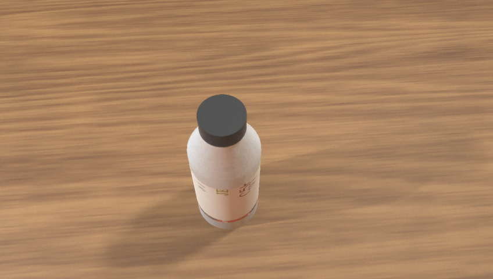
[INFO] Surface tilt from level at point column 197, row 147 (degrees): 65 deg
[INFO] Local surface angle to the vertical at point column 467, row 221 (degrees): 90 deg
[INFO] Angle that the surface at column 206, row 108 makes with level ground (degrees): 0 deg
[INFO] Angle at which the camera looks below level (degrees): 59 deg
